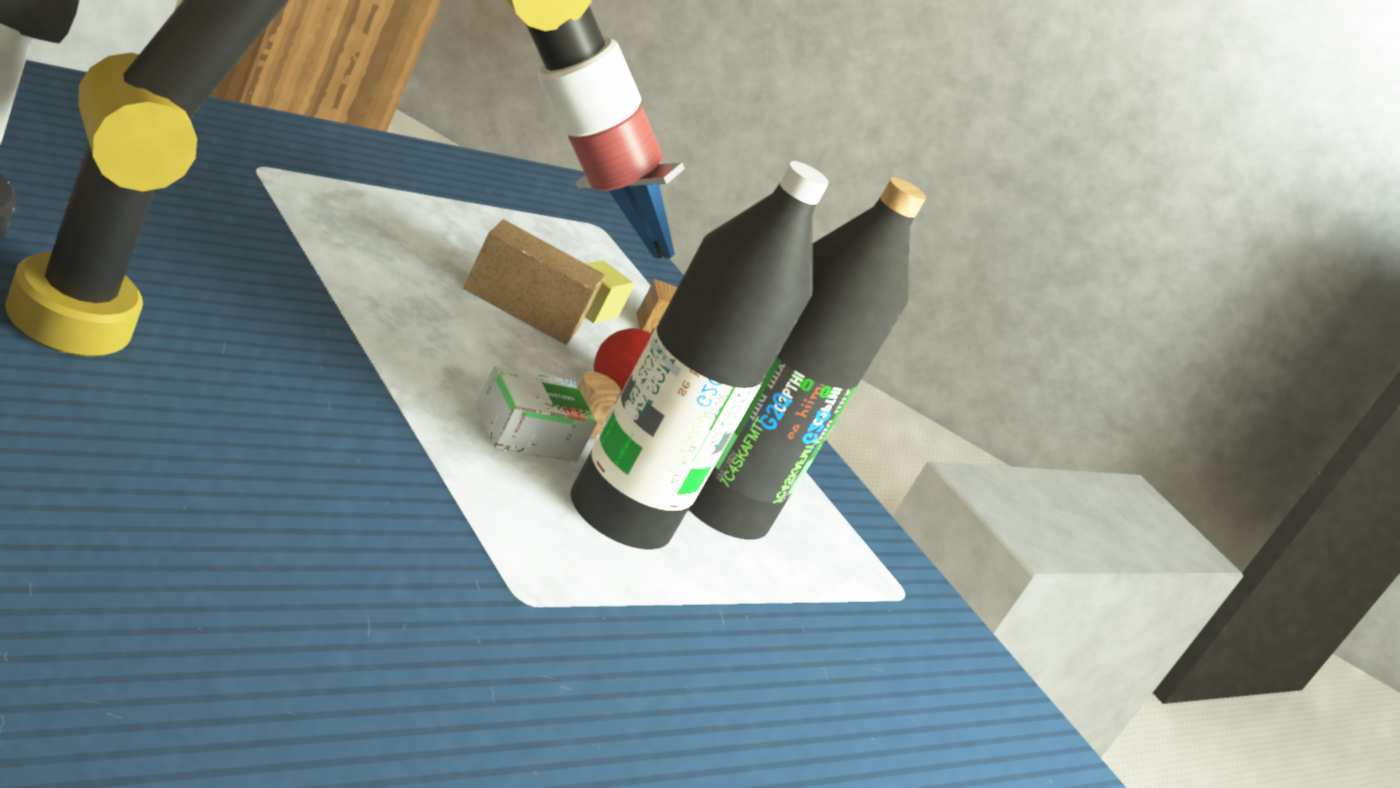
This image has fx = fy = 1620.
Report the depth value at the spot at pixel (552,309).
About 1.44 m

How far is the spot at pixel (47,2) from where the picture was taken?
About 1.07 m

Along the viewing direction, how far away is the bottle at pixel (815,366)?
About 1.23 m

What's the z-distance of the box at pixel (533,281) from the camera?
About 1.44 m

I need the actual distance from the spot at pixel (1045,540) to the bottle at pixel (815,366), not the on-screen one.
About 1.32 m

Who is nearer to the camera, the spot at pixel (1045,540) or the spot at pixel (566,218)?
The spot at pixel (566,218)

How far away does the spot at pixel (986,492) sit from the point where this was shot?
About 2.50 m

